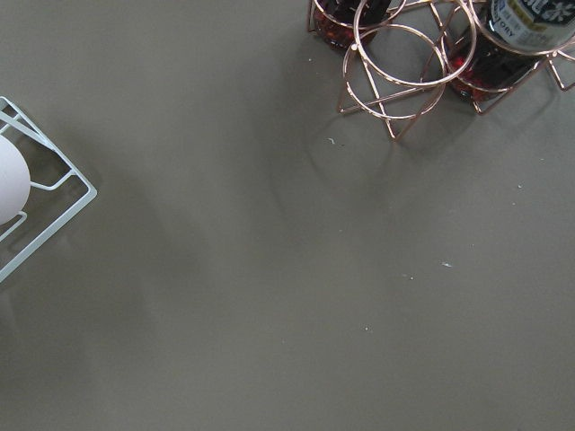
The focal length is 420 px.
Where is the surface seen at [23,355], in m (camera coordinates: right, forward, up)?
(-0.232, 0.366, -0.121)

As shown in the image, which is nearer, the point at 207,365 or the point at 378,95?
the point at 207,365

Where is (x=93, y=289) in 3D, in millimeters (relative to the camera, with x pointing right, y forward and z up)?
(-174, 376, -64)

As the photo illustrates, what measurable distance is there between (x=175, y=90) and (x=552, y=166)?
0.37m

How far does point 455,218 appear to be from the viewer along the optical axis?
390 millimetres

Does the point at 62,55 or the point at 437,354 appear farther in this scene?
the point at 62,55

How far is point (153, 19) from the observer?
0.42 metres

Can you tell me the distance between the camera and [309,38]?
0.42 meters

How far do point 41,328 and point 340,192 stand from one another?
11.63 inches

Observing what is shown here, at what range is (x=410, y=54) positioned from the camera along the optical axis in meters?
0.42

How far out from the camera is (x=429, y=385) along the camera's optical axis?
1.199ft

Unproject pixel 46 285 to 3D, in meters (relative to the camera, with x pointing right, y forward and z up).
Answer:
(-0.218, 0.376, -0.061)

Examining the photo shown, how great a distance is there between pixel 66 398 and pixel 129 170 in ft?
0.68

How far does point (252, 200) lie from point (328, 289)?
0.11m

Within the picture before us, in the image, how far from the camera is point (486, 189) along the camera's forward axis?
15.54 inches

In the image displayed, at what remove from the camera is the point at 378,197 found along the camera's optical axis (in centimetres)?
39.2

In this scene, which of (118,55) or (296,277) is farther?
(118,55)

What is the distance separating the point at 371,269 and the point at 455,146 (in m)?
0.14

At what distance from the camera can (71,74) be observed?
1.341 feet

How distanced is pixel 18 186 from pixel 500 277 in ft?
1.32

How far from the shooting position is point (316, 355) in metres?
0.37
